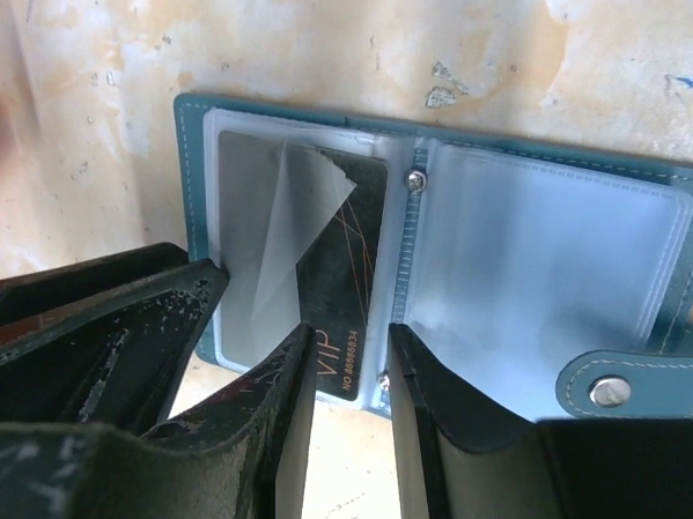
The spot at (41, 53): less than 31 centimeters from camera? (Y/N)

Y

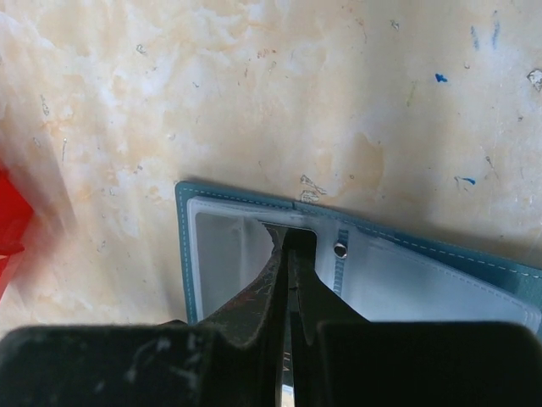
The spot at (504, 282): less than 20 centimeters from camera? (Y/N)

Y

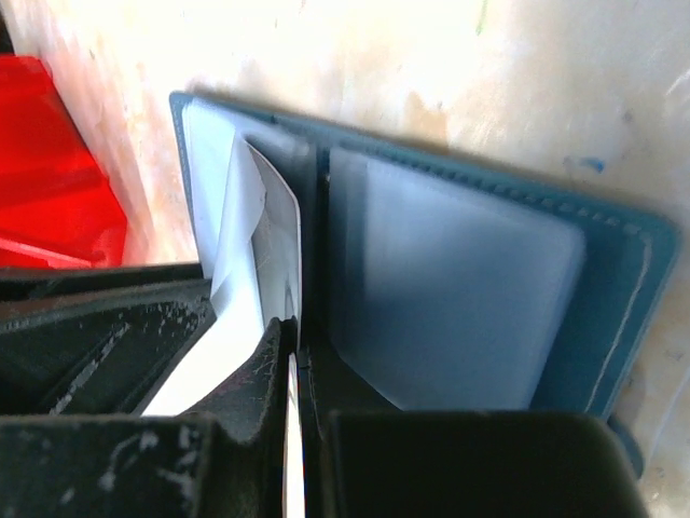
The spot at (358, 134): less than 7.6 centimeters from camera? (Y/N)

N

